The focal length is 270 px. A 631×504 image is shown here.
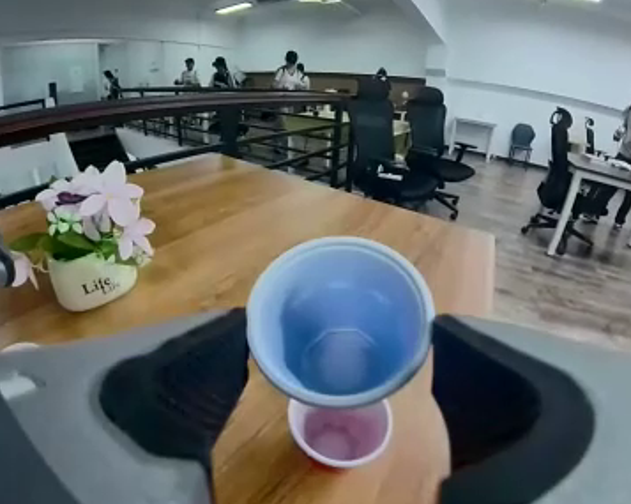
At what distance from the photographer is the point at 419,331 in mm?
99

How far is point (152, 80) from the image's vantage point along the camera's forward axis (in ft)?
15.100

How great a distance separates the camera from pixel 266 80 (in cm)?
545.5

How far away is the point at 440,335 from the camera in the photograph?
86 mm

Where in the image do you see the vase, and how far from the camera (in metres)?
(94, 283), 0.321 metres

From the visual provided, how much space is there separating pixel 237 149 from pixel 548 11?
18.657 feet

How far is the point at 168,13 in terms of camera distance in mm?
4018

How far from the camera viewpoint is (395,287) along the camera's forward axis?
0.108m

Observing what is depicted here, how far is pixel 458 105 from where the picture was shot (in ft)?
13.707

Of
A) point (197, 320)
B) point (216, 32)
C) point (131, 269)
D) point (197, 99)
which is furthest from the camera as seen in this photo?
point (216, 32)

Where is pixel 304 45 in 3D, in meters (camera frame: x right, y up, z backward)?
(-0.323, 4.687, -4.928)

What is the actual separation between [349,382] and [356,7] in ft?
21.146

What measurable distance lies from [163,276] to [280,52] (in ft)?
21.865

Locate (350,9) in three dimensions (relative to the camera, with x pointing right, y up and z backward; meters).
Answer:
(0.671, 4.902, -3.989)

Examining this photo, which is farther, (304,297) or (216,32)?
(216,32)

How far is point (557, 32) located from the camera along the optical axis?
2.471 m

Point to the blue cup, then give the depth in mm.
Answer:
[342, 329], 123 mm

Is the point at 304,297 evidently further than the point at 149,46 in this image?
No

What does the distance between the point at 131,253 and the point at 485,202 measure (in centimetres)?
324.0
